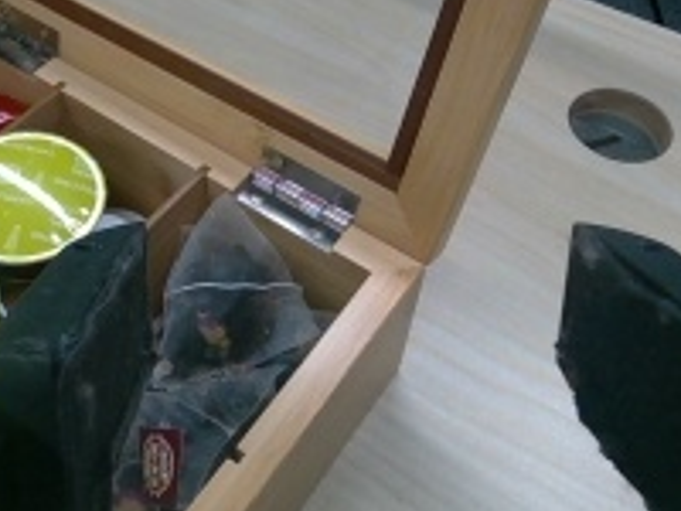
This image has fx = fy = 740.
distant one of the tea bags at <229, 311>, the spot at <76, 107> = spot at <76, 107>
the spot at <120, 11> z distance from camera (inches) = 10.2
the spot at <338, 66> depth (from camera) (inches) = 9.0
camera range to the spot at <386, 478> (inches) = 10.6
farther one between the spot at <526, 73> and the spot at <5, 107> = spot at <526, 73>
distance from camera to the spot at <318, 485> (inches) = 10.4
